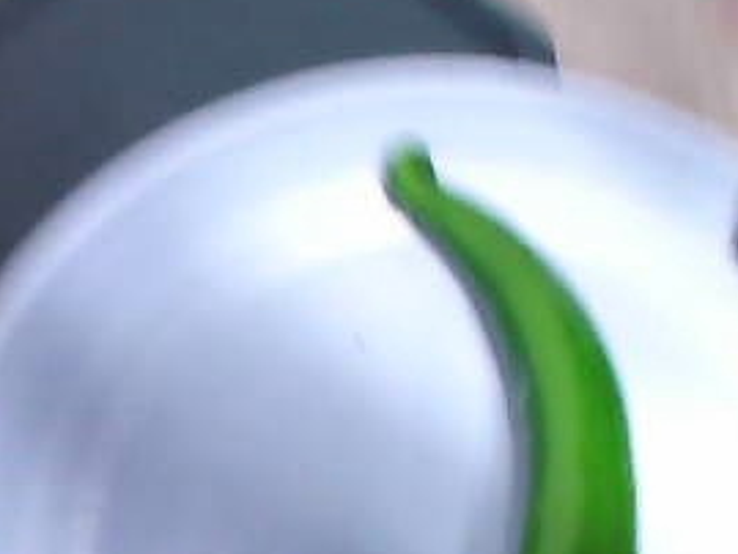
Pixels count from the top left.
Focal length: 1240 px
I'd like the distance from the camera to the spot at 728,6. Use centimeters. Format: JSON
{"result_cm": 43.1}
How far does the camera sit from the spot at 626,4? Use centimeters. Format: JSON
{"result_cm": 43.3}
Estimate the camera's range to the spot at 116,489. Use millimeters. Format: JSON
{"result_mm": 328}
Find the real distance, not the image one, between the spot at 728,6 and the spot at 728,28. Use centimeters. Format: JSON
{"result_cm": 0.9}
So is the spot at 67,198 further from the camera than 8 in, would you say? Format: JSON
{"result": true}
